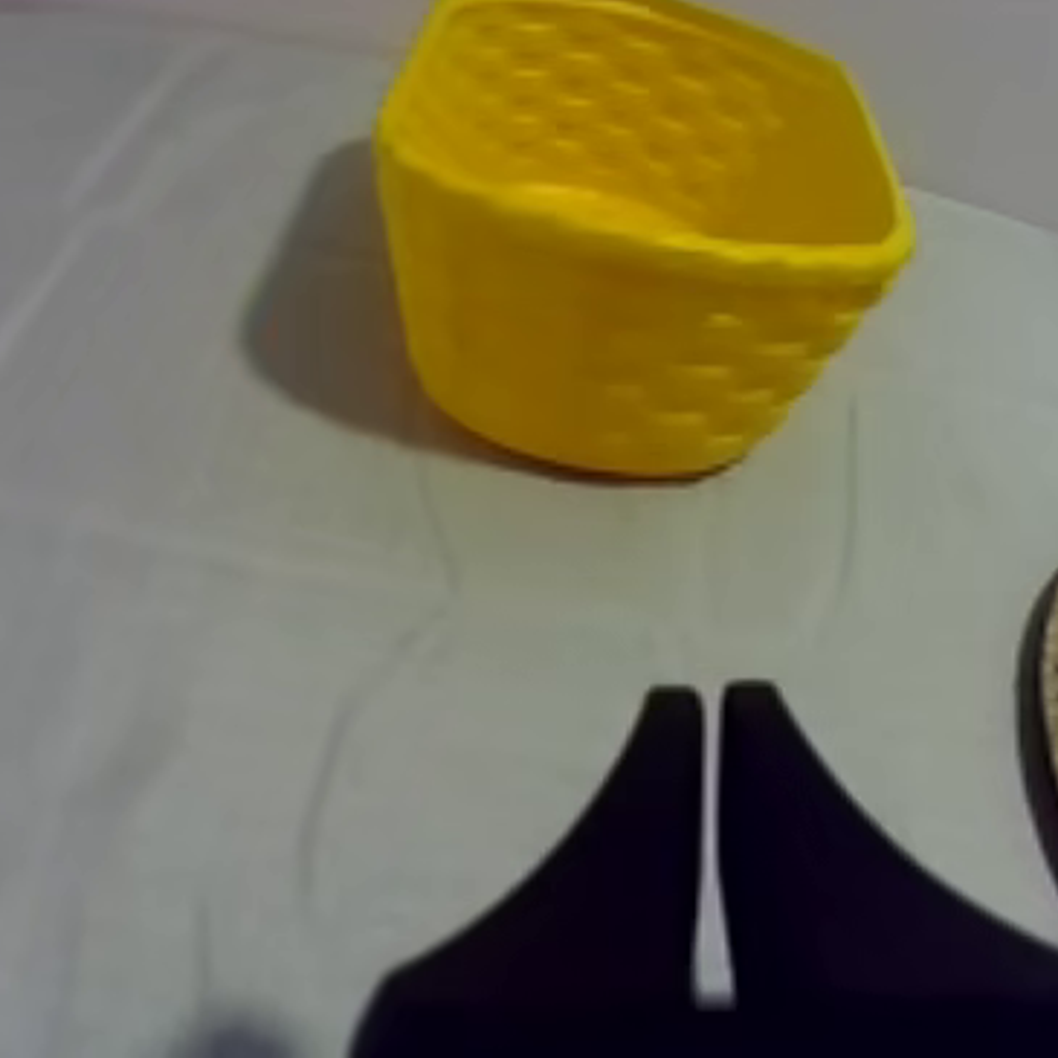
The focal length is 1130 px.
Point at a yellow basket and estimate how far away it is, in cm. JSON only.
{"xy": [705, 311], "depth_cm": 35.2}
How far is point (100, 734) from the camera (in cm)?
28.4
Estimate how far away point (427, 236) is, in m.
0.342
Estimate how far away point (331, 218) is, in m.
0.500
